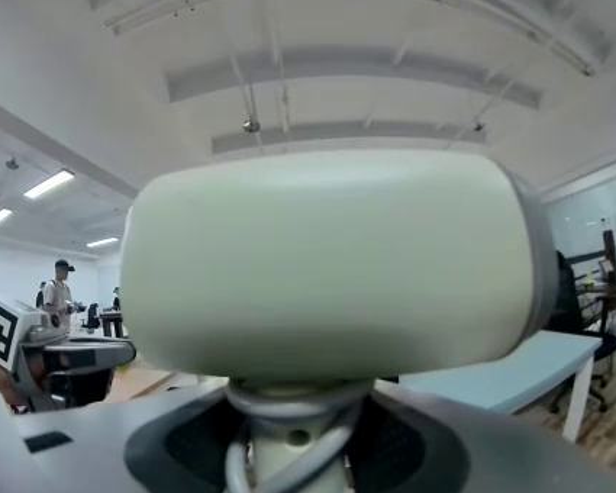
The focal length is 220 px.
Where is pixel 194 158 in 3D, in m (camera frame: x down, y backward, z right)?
(-1.556, -3.442, -1.939)

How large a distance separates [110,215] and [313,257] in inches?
277.85

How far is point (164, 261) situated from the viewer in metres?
0.049

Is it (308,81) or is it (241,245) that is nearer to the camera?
(241,245)

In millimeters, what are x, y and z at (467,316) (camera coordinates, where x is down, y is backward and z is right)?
(17, -46, 40)

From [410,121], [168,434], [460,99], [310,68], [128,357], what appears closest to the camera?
[168,434]

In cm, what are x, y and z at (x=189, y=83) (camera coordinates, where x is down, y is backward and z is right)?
(-210.9, -225.4, -147.1)

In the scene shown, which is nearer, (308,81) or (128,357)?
(128,357)

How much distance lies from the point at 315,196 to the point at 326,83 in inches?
139.17

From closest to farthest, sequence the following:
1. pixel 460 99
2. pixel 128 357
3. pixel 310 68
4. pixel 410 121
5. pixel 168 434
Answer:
pixel 168 434, pixel 128 357, pixel 310 68, pixel 460 99, pixel 410 121

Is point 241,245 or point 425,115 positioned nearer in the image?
point 241,245

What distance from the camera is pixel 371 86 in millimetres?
2813

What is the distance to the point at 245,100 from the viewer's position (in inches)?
83.39

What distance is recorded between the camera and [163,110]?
2269mm

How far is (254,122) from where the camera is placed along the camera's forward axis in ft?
7.471

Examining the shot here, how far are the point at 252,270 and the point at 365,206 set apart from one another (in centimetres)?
2.9

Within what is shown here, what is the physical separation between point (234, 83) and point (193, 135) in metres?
1.303

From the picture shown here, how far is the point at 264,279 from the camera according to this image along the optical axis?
0.047m

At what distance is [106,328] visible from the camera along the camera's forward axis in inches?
50.51

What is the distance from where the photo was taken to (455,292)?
0.046 metres

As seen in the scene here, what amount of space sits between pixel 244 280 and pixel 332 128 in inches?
171.43

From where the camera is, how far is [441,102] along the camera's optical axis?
3.068 meters

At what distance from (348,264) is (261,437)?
69 mm
